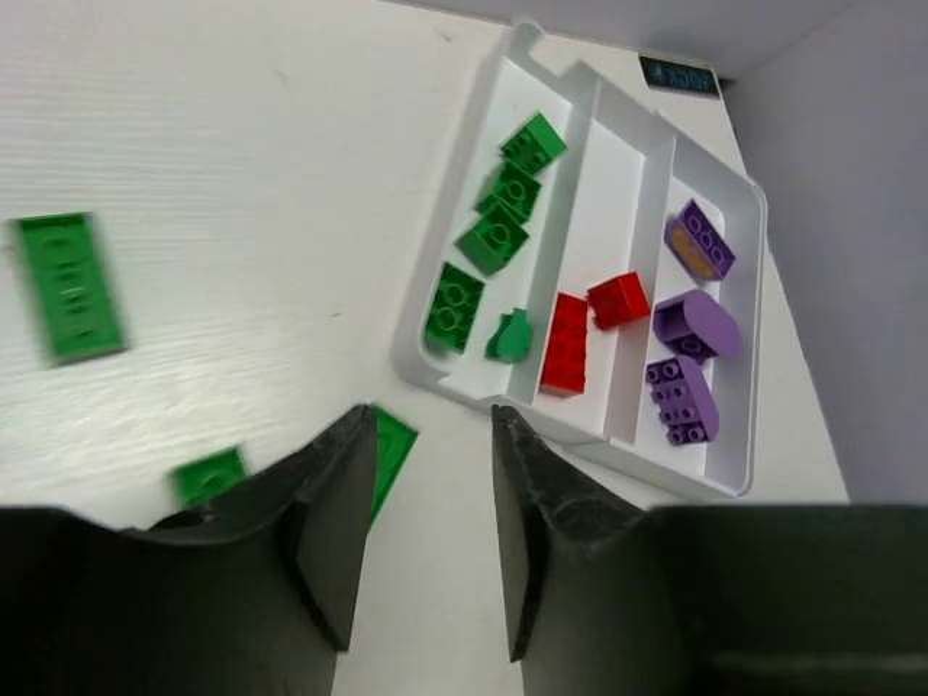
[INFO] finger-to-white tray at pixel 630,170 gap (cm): 38.3
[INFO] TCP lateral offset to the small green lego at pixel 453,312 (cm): 0.4 to the right
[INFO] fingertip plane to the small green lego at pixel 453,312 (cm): 14.2
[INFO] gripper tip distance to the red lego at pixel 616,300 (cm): 26.9
